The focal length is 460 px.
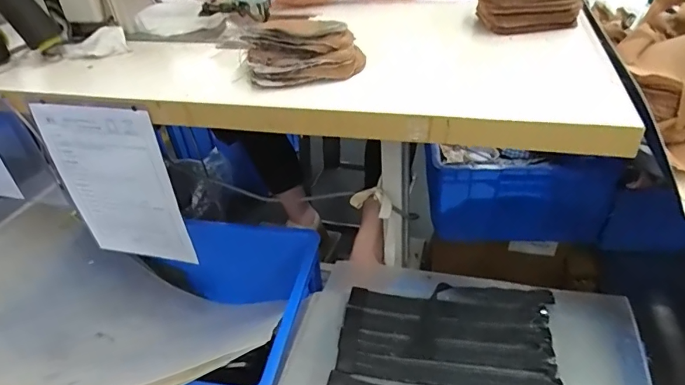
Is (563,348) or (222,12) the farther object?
(222,12)

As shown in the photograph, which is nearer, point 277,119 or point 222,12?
point 277,119

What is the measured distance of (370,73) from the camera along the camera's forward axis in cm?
104.6

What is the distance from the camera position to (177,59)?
0.856m

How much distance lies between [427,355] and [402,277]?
156 mm

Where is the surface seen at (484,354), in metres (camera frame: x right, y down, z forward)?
(0.199, 0.226, 0.639)

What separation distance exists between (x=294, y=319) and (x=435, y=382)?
0.804 feet

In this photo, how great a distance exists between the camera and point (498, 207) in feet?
3.158

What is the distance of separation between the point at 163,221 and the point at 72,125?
0.683 ft

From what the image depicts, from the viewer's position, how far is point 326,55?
2.076 ft

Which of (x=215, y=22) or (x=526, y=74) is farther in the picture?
(x=526, y=74)

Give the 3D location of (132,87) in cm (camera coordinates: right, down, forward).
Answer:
(-40.3, -20.1, 87.8)

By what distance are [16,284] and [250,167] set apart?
0.701 meters

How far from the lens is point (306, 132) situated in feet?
1.929

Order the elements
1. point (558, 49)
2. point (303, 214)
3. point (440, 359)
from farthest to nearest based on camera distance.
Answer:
1. point (303, 214)
2. point (558, 49)
3. point (440, 359)

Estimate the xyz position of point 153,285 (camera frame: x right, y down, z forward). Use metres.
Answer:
(-0.423, 0.208, 1.023)

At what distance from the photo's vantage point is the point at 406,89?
42.89 inches

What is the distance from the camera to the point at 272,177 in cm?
151.5

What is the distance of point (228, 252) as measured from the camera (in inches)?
39.75

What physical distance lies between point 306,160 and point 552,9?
90.2 cm

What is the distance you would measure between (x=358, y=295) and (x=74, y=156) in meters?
0.535

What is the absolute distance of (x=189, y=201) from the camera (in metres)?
1.282

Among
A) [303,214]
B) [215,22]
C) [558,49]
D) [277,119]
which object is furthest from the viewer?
[303,214]
